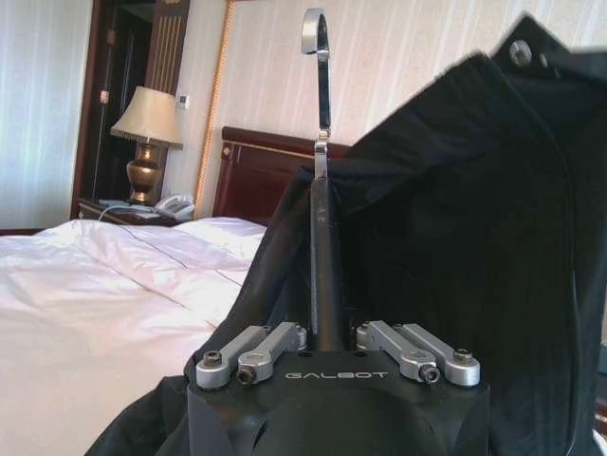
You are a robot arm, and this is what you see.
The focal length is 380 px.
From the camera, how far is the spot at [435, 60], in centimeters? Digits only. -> 170.8
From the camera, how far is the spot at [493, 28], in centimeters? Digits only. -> 158.7
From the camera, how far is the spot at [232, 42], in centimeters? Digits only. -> 231.7
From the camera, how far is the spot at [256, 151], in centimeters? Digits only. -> 218.0
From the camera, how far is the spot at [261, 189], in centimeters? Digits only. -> 217.8
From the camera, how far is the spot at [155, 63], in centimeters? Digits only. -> 267.3
